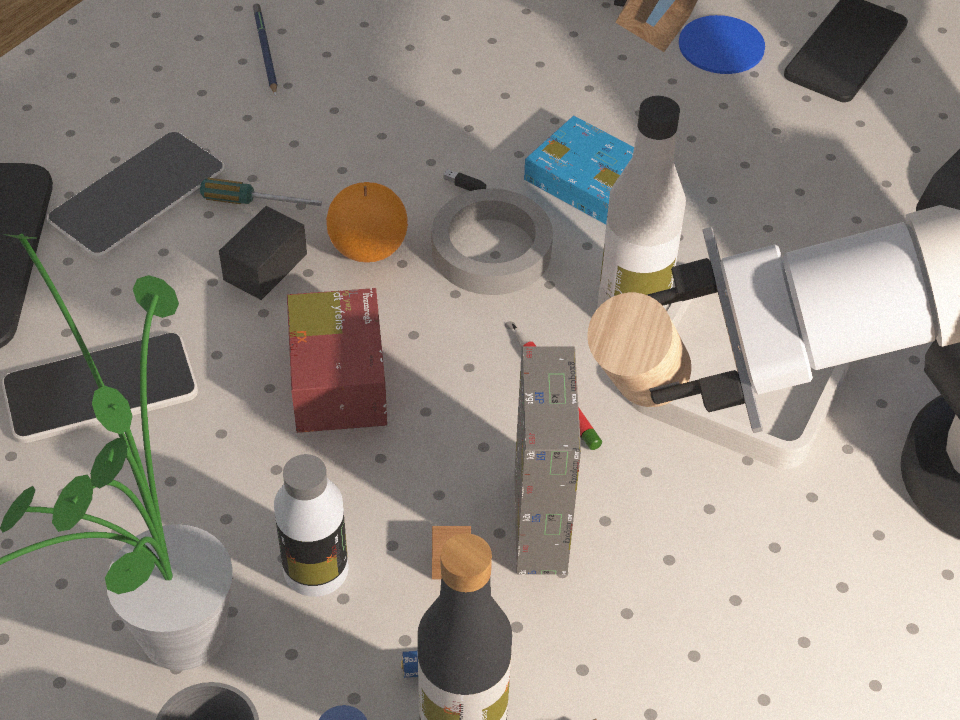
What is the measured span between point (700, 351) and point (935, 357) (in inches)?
8.50

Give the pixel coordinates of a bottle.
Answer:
[311,528]

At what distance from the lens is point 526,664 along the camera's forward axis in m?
1.155

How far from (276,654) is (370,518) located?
134 mm

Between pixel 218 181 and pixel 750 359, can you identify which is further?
pixel 218 181

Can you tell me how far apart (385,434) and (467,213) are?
0.243 m

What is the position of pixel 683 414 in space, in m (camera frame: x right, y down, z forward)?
(0.162, 0.043, 1.277)

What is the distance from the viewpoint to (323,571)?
116.4 cm

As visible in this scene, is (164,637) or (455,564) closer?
(455,564)

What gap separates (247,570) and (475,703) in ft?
0.836

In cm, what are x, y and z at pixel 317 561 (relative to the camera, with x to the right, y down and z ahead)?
(-11.7, 14.5, 115.2)

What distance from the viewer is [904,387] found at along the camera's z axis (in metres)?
1.323

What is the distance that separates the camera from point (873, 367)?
133.6 centimetres

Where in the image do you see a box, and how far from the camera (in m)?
(546,459), 1.089 m

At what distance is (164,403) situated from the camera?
129.2 centimetres

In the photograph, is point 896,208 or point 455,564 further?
point 896,208

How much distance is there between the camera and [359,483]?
1253 millimetres

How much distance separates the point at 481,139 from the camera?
1.504 m

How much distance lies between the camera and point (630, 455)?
1.275m
